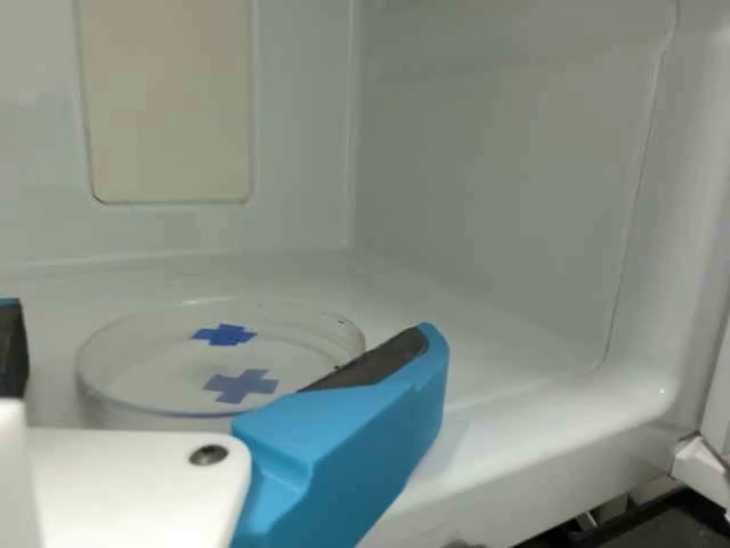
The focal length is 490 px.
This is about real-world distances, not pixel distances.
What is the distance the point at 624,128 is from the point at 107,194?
0.30 metres

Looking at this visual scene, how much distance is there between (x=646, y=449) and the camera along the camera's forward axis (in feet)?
0.60

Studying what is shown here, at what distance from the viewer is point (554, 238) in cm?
22.8

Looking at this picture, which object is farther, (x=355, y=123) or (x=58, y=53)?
(x=355, y=123)

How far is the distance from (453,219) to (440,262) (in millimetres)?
29

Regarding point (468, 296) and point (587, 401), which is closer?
point (587, 401)

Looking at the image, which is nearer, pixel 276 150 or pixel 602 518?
pixel 602 518

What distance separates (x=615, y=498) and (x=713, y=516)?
0.129ft

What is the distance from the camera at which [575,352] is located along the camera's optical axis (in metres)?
0.22

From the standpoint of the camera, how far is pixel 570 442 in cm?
16.3

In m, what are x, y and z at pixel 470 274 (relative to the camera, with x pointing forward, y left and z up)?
(0.284, -0.058, -0.001)

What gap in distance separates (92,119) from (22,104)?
1.46 inches

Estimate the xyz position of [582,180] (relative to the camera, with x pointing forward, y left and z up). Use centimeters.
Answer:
(21.3, -9.0, 3.9)

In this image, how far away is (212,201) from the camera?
1.177 feet

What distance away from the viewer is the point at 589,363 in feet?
0.68

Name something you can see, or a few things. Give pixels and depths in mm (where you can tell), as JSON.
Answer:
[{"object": "clear round petri dish", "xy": [171, 367]}, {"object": "incubator", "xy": [502, 227], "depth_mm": 259}]

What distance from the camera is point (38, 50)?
11.58 inches

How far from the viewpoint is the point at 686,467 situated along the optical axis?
19.2 centimetres
